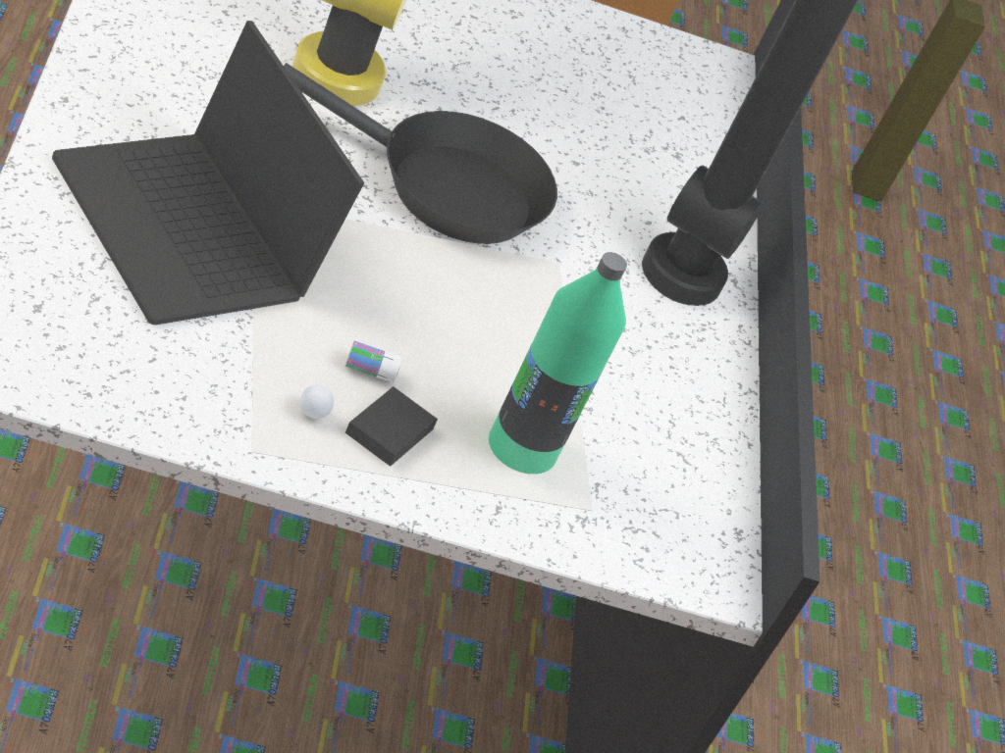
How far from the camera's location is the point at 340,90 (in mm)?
2942

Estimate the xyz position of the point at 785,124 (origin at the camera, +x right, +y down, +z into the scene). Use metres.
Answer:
(0.357, -0.319, 2.731)

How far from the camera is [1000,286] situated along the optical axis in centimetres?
451.0

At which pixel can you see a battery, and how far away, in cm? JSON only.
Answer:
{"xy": [373, 361], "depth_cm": 258.6}

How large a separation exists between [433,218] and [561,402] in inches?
16.77

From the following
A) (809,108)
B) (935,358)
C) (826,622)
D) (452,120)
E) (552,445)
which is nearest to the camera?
(552,445)

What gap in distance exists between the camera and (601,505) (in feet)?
8.47

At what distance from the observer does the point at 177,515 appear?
334.1 cm

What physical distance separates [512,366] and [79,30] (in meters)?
0.76

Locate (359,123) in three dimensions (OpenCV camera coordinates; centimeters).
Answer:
(-18.9, -33.7, 287.5)

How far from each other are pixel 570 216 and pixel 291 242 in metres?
0.47

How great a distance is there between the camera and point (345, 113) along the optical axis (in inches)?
113.03

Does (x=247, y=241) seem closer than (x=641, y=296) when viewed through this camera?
Yes

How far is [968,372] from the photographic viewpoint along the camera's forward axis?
167.96 inches

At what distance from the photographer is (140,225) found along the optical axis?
8.667 ft

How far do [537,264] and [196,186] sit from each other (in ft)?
1.51

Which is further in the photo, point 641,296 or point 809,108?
point 809,108

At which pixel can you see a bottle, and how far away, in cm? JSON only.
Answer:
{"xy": [560, 369], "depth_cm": 246.2}

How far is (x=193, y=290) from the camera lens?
8.506ft
